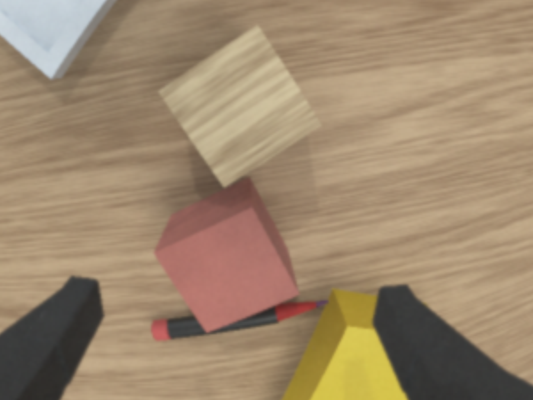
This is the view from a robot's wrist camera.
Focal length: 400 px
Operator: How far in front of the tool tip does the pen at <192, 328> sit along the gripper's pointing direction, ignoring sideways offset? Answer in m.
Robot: The forward distance from the fingertips along the gripper's axis to the pen at <192, 328> is 0.075 metres.
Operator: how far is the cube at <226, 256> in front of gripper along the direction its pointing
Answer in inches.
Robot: Projected onto the approach axis, the distance from the fingertips to the cube at <226, 256> comes to 1.9 inches.
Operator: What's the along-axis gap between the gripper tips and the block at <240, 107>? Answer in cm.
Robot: The approach-axis offset between the TCP and the block at <240, 107> is 5.0 centimetres.
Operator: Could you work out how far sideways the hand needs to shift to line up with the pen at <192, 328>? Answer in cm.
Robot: The TCP must translate sideways to align with the pen at <192, 328>, by 2.3 centimetres left.
